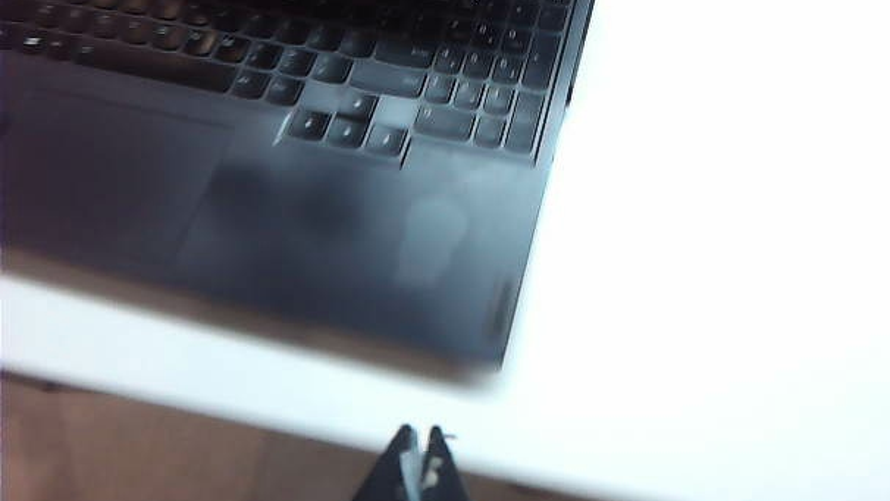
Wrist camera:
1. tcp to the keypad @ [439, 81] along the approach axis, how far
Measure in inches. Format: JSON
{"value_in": 10.0}
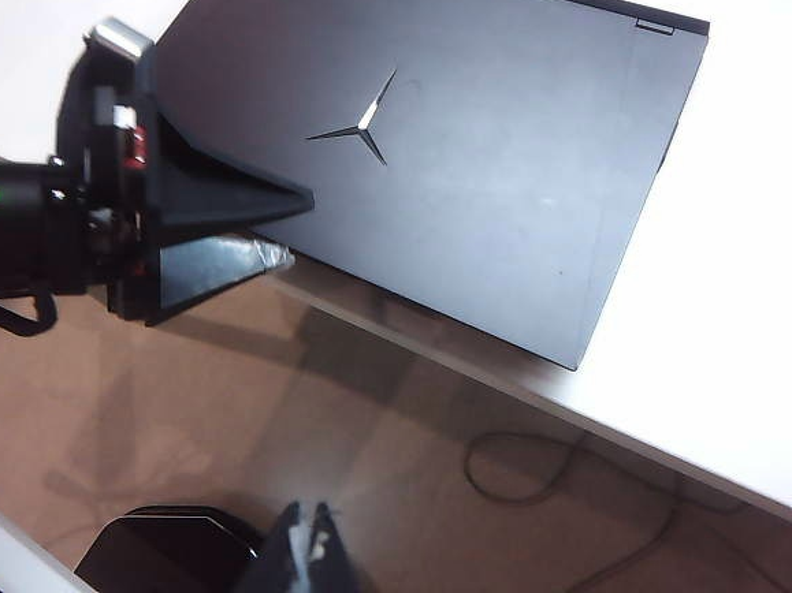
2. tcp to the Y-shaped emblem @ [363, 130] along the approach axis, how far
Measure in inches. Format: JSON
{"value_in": 13.2}
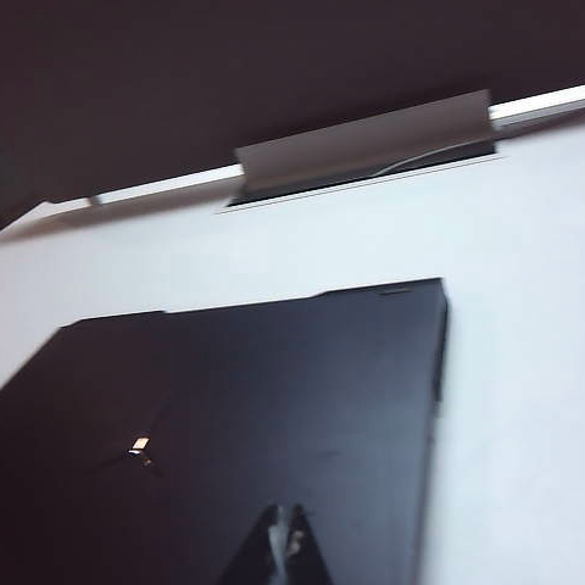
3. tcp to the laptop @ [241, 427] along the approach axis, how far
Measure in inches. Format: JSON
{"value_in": 7.3}
